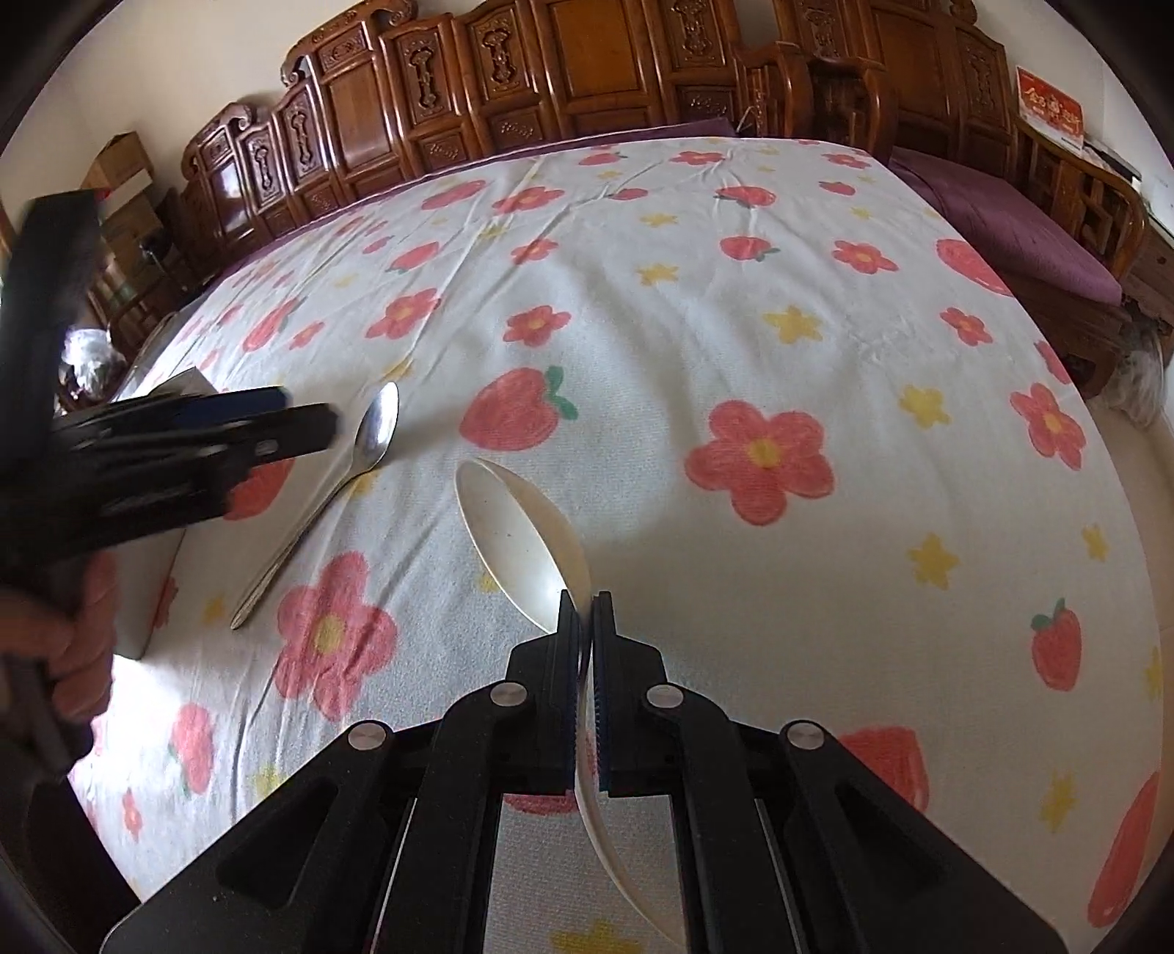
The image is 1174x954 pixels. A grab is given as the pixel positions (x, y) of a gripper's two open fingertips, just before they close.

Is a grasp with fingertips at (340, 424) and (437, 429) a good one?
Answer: Yes

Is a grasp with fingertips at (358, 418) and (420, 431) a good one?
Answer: Yes

